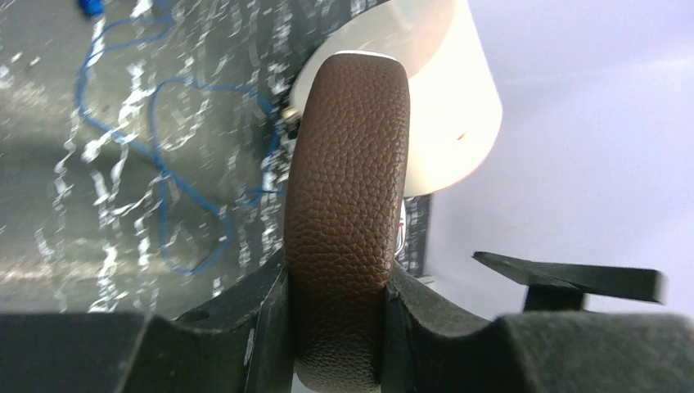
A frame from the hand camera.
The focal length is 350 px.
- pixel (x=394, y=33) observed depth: 43 cm
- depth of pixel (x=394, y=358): 9 cm
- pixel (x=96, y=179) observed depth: 35 cm
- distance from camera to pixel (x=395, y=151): 11 cm
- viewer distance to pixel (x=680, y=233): 63 cm
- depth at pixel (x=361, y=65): 11 cm
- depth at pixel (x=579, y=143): 74 cm
